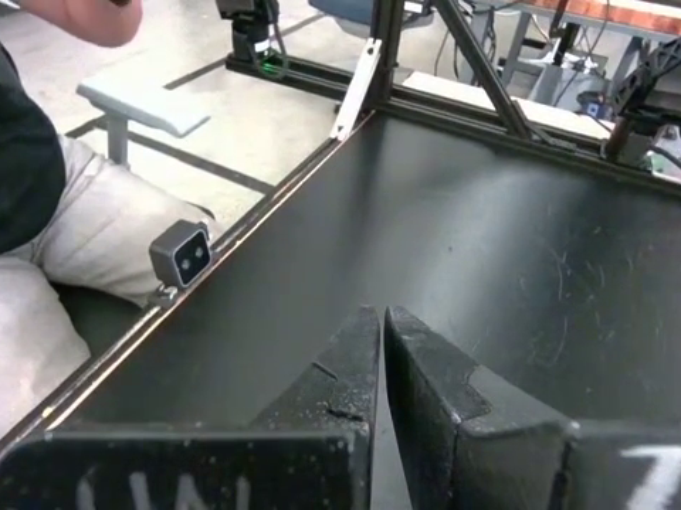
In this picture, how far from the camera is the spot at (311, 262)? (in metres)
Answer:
About 0.464 m from the camera.
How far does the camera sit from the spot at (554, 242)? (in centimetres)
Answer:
The camera is 50.9 cm from the spot at (554, 242).
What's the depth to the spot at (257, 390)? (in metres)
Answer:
Roughly 0.360 m from the viewpoint.
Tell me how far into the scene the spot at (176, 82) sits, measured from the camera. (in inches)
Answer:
Approximately 108.2 in.
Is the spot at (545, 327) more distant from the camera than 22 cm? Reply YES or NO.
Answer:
YES.
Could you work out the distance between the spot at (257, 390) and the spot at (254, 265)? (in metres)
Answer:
Approximately 0.137 m.
